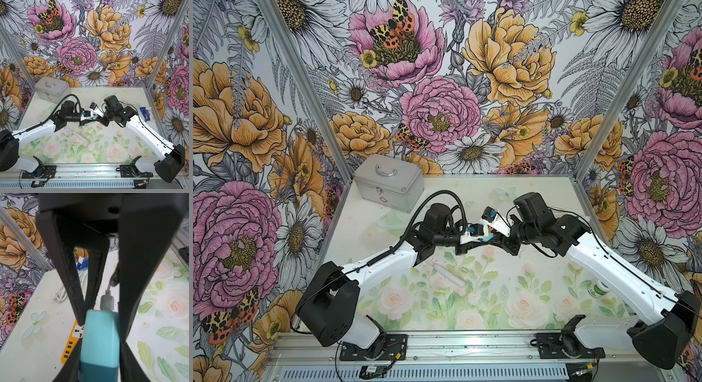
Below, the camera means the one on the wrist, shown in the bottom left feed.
the point at (161, 347) camera range ... 23.9 centimeters.
closest to lens, the point at (179, 369) or the point at (94, 286) ... The point at (94, 286).
nearer item, the point at (6, 315) vs the point at (69, 284) ... The point at (69, 284).
depth to the point at (24, 216) ... 57.9 centimeters.
d(the point at (69, 284), the point at (94, 286)) ... 3.4 centimeters.
